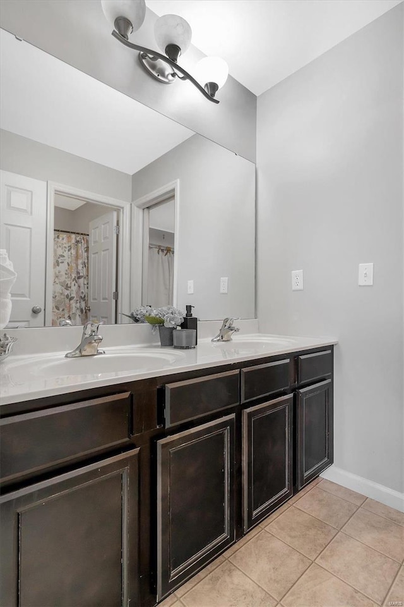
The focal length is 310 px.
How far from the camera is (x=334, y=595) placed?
3.51 feet

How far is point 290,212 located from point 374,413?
1.25 m

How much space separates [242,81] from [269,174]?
0.63m

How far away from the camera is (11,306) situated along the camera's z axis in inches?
39.6

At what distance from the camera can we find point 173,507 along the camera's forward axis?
1012 mm

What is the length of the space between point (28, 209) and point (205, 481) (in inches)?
48.3

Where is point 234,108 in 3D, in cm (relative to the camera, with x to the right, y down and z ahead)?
(22, -130, 210)

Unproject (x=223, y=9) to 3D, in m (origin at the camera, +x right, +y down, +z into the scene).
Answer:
(0.11, -1.49, 1.60)

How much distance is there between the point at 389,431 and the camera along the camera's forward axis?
1.58m

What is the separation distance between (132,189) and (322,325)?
1.30 metres

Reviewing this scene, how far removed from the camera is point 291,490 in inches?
60.2

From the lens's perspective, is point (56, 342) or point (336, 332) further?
point (336, 332)

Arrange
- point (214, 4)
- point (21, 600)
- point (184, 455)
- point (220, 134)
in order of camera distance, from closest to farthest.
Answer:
point (21, 600) < point (184, 455) < point (214, 4) < point (220, 134)

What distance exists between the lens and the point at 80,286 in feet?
4.57

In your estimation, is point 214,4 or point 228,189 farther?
point 228,189

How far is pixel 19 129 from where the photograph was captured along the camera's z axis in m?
1.22

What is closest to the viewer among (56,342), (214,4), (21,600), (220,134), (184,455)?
(21,600)

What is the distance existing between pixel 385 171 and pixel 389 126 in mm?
223

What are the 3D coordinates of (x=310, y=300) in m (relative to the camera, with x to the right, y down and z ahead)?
(0.66, -0.02, 1.91)

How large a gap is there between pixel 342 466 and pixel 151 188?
1.84 metres

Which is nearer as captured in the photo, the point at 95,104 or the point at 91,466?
the point at 91,466

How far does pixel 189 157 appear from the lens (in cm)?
183

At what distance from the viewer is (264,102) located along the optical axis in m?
2.22
